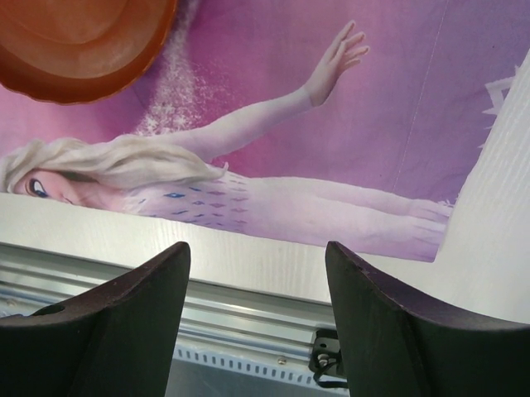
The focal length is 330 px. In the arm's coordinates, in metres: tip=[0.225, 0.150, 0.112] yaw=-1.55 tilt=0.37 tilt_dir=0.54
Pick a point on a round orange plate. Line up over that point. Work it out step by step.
Round orange plate: at (69, 51)
Where the gripper would land: (284, 159)
Offset right in the picture ≈ -0.142 m
Offset up in the picture ≈ 0.067 m
Picture right, in the arm's axes = (cos(yaw), sin(yaw)) = (cos(-1.55), sin(-1.55)) = (0.021, -1.000)
Picture up, in the arm's axes = (-sin(yaw), cos(yaw)) = (1.000, 0.021)
Move = offset right × picture right + offset up × picture up = -0.142 × (0.021, -1.000) + 0.067 × (1.000, 0.021) = (0.064, 0.143) m
Target = tip + move = (0.225, 0.150) + (0.064, 0.143) = (0.289, 0.293) m
Distance to move = √(0.064² + 0.143²) = 0.157 m
Lined up before moving (within 0.02 m)? 0.157 ≥ 0.02, so no
